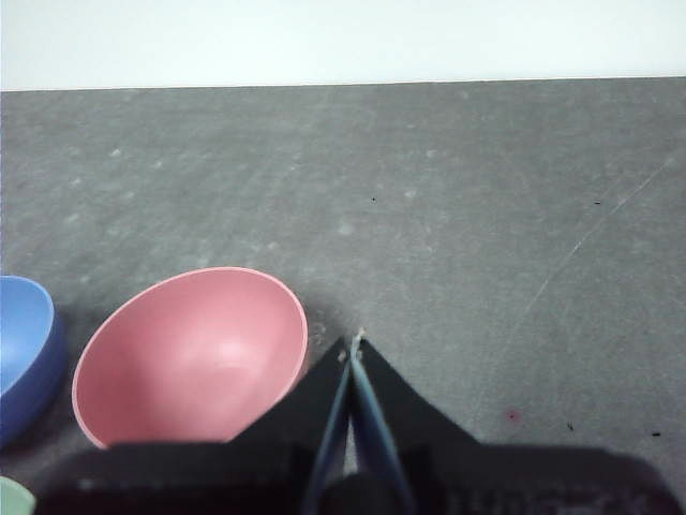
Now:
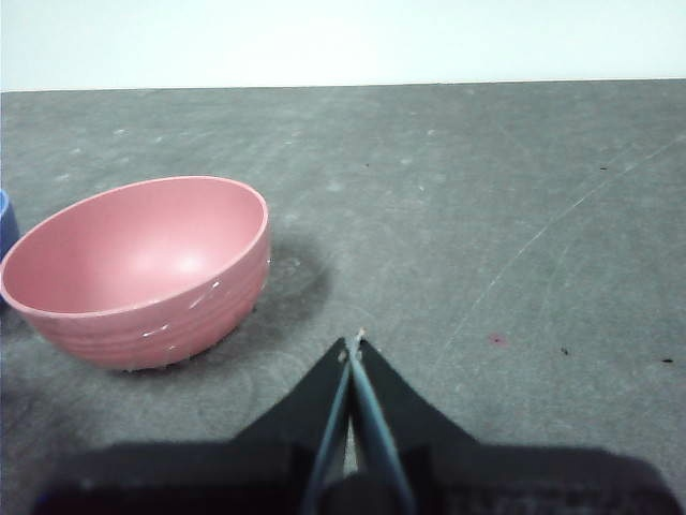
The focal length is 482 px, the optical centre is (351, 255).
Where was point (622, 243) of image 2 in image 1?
[616, 299]
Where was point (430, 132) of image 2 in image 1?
[430, 153]
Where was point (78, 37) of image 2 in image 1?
[53, 37]
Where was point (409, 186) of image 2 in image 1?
[417, 228]
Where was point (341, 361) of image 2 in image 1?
on the gripper
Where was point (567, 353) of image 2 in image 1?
[572, 429]
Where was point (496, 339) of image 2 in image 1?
[512, 415]
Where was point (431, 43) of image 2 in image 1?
[424, 42]
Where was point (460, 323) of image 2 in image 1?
[478, 398]
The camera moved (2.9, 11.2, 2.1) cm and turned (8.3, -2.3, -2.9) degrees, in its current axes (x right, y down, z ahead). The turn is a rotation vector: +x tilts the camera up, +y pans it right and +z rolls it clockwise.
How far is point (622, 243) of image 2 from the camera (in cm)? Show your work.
In image 1: (616, 299)
Lens distortion: small
With the camera's turn undone = (616, 299) rotated by (-8.3, 2.3, 2.9) degrees = (645, 387)
Shift in y = 387 - 243 = 144 px
Pixels from centre = 387 - 255 = 132 px
Depth = (focal length * move down - pixels from centre * move ahead) / shift = (482 * 11.2 - 132 * 2.1) / 144 = (5398.4 - 277.2) / 144 = 5121.2 / 144 = 35.6 cm
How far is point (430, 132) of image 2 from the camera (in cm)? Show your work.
In image 1: (430, 153)
Lens distortion: small
With the camera's turn undone = (430, 153) rotated by (-8.3, 2.3, 2.9) degrees = (452, 228)
Shift in y = 228 - 132 = 96 px
Pixels from centre = 228 - 255 = -27 px
Depth = (focal length * move down - pixels from centre * move ahead) / shift = (482 * 11.2 - (-27) * 2.1) / 96 = (5398.4 - (-56.7)) / 96 = 5455.1 / 96 = 56.8 cm
